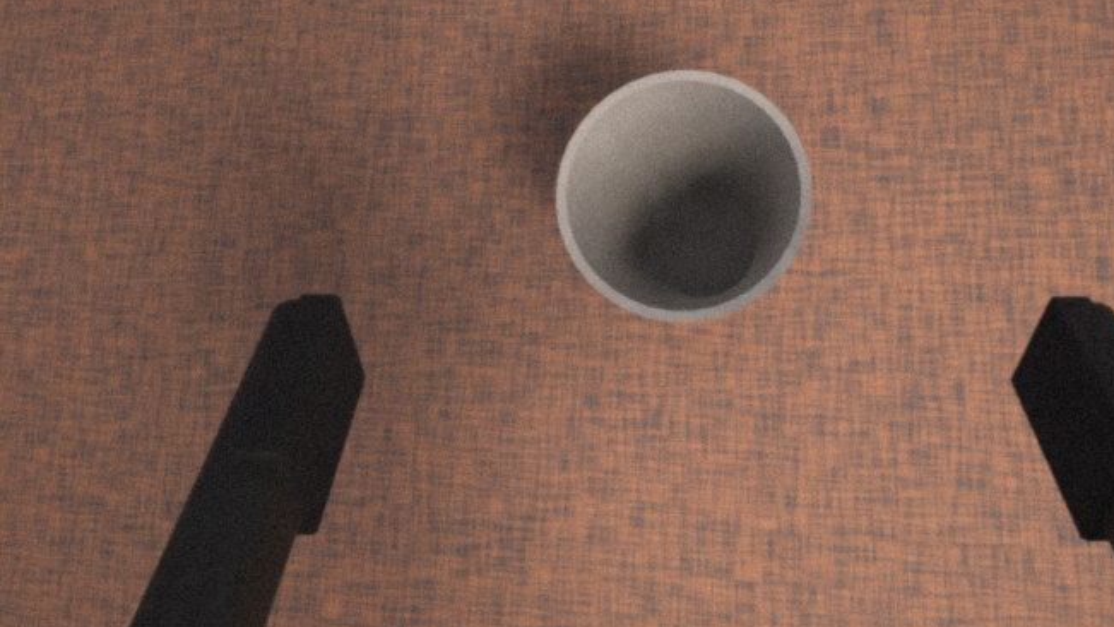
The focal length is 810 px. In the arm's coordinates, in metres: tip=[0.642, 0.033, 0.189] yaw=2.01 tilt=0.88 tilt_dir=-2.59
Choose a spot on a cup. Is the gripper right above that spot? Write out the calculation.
Cup: pixel (683, 196)
Where the gripper would land if lowered straight down: (722, 347)
Gap right in the image ≈ -0.014 m
Gap up in the image ≈ 0.061 m
Image right, in the arm's axes = (cos(yaw), sin(yaw)) = (cos(2.01), sin(2.01)) = (-0.425, 0.905)
Image up, in the arm's axes = (-sin(yaw), cos(yaw)) = (-0.905, -0.425)
Move = gap right × image right + gap up × image up = -0.014 × (-0.425, 0.905) + 0.061 × (-0.905, -0.425) = (-0.049, -0.039) m
Target = tip + move = (0.642, 0.033) + (-0.049, -0.039) = (0.593, -0.006) m
Distance to move = √((-0.049)² + (-0.039)²) = 0.063 m
Lined up (within 0.02 m)? 0.063 ≥ 0.02, so no
